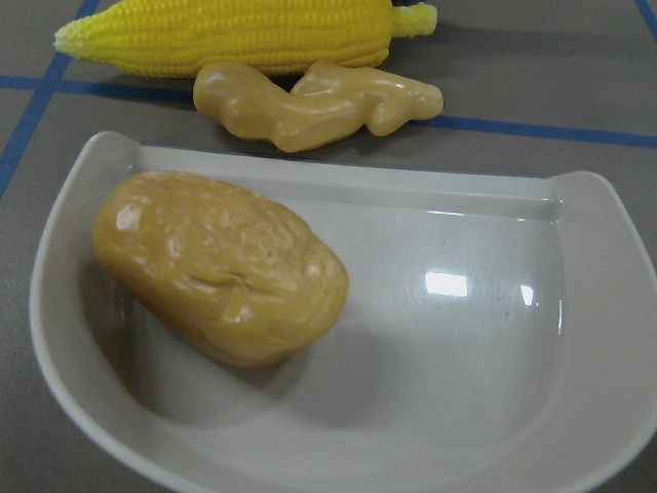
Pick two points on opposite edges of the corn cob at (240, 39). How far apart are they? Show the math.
Real size ≈ 17.5 cm
Edge pixels: (55, 39), (390, 39)
Size in pixels = 390 − 55 = 335 px
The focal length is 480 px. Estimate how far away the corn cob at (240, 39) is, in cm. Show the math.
Depth = focal length × real size / size in pixels = 480 × 17.5 / 335 = 25.1 cm
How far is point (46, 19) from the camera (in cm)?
29.6
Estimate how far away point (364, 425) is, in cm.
18.5
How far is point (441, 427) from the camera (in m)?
0.19
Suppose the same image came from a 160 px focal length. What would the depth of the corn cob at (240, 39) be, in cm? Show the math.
Depth = focal length × real size / size in pixels = 160 × 17.5 / 335 = 8.4 cm
